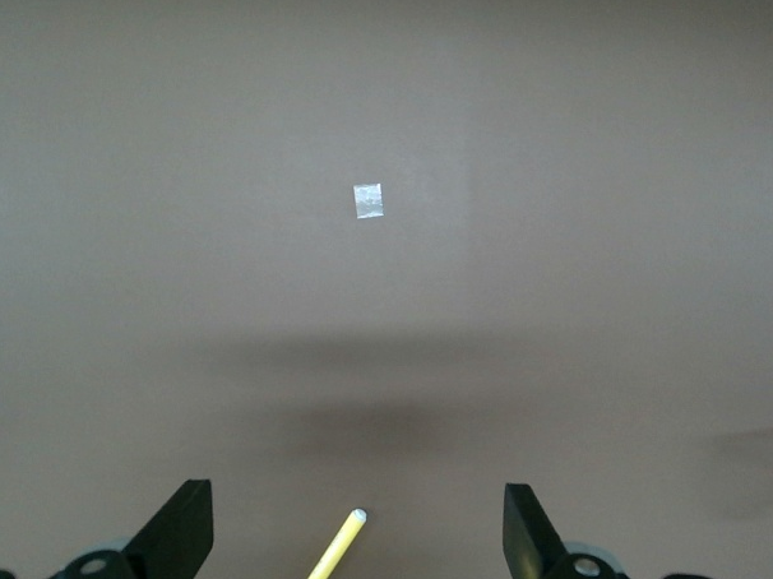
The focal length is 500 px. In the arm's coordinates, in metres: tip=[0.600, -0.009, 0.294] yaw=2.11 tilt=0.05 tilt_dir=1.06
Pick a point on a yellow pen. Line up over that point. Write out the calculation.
Yellow pen: pixel (325, 566)
Where the gripper would land: (372, 332)
Error right in the image ≈ -0.050 m
Error up in the image ≈ -0.228 m
Image right, in the arm's axes = (cos(yaw), sin(yaw)) = (cos(2.11), sin(2.11)) = (-0.513, 0.858)
Image up, in the arm's axes = (-sin(yaw), cos(yaw)) = (-0.858, -0.513)
Move = error right × image right + error up × image up = -0.050 × (-0.513, 0.858) + (-0.228) × (-0.858, -0.513) = (0.221, 0.074) m
New position = tip + move = (0.600, -0.009) + (0.221, 0.074) = (0.821, 0.065) m
Distance to move = √(0.221² + 0.074²) = 0.233 m
Lined up before the move (within 0.02 m)? 0.233 ≥ 0.02, so no
